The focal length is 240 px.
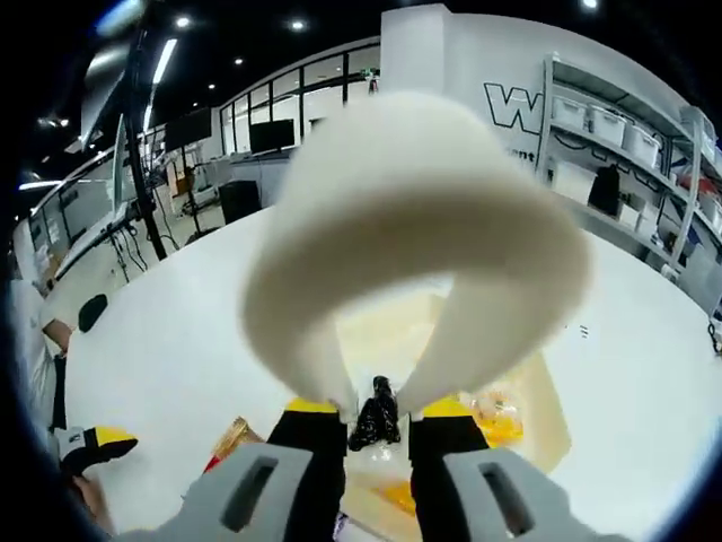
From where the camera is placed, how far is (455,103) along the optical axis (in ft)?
5.771

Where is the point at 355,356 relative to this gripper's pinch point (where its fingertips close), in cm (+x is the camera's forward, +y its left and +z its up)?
(7.7, 2.7, -1.0)

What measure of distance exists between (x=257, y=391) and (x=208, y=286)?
8.34 inches

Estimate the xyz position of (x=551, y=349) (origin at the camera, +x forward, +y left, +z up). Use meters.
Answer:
(0.210, -0.203, -0.077)

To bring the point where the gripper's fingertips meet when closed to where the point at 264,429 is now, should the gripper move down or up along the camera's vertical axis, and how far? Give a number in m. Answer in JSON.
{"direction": "down", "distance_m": 0.062}

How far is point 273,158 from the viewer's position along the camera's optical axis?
184.3 centimetres

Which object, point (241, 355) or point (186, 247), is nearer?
point (241, 355)

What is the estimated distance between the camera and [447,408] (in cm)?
8.0

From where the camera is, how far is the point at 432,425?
0.236ft

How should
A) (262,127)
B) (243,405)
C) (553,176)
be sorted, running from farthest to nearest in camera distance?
(262,127), (553,176), (243,405)

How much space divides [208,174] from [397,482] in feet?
15.209

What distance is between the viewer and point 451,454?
0.053m

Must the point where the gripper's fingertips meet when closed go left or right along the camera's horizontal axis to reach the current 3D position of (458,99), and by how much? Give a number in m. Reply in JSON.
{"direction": "right", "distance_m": 0.829}

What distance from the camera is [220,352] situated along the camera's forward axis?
0.207 meters

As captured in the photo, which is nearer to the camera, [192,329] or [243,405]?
[243,405]

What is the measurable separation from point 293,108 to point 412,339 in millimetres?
4368

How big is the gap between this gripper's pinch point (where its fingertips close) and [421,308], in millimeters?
119

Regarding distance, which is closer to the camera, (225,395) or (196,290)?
(225,395)

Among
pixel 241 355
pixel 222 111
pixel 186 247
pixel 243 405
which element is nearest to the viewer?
pixel 243 405

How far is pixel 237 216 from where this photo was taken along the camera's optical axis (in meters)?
2.084

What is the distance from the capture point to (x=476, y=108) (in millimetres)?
1707

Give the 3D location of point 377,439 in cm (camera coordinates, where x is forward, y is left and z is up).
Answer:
(8.7, -0.2, -6.8)

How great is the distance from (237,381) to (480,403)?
0.211m

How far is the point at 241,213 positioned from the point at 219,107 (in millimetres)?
4148

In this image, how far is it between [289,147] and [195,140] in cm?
110.5

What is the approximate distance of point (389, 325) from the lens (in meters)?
0.226

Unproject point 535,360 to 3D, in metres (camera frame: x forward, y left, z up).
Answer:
(0.166, -0.142, -0.069)
